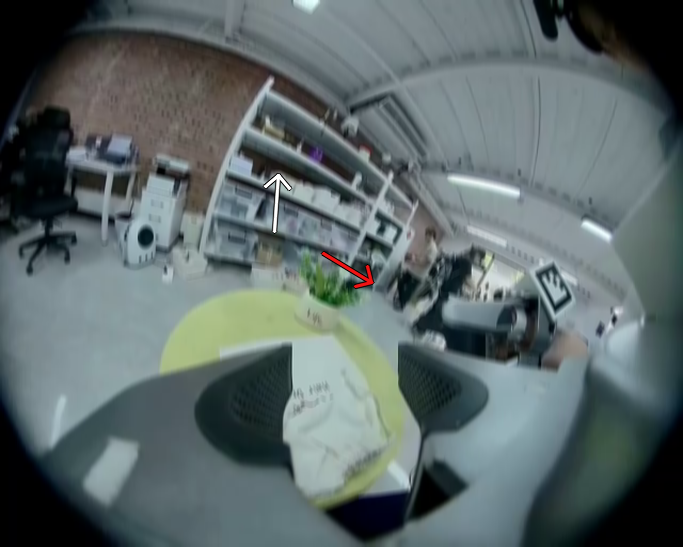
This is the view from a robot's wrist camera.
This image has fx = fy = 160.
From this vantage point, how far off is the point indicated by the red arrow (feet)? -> The point indicated by the red arrow lies at roughly 10.8 ft from the camera.
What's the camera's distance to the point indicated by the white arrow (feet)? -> From where the picture was taken, the point indicated by the white arrow is about 5.0 ft away.
